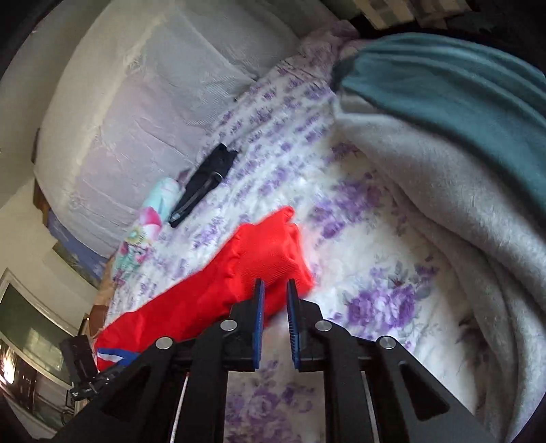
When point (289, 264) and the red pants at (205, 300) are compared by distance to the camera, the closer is point (289, 264).
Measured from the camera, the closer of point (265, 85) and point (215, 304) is point (215, 304).
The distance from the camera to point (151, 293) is 41.5 centimetres.
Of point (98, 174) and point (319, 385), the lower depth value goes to point (319, 385).
